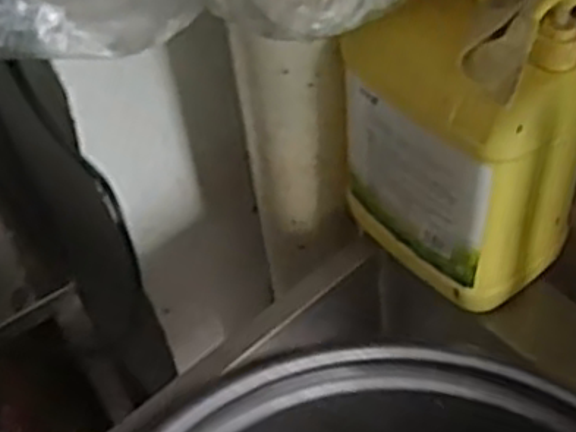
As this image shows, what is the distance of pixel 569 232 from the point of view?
0.778m

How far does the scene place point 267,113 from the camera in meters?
0.766

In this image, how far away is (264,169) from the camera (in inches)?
32.72

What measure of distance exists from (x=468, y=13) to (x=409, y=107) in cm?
8.5

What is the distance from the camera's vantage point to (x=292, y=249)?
90.6cm

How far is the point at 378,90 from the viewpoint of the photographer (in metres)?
0.686

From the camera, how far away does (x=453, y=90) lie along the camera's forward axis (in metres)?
0.625

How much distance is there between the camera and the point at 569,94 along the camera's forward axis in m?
0.609

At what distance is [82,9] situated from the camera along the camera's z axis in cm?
69.4

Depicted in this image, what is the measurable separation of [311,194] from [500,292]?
190 mm

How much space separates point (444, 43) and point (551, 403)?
0.255 m

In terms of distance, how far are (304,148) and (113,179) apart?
0.184 metres

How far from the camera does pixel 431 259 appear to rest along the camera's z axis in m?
0.746

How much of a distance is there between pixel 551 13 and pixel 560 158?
0.430 ft

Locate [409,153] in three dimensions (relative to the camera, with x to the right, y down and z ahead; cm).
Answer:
(9.3, -4.7, 69.2)

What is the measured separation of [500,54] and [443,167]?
0.118 metres

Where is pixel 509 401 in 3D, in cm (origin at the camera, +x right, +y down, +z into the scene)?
(13.0, 10.9, 52.4)

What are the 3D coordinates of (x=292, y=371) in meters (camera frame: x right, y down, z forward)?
(0.004, 0.084, 0.498)
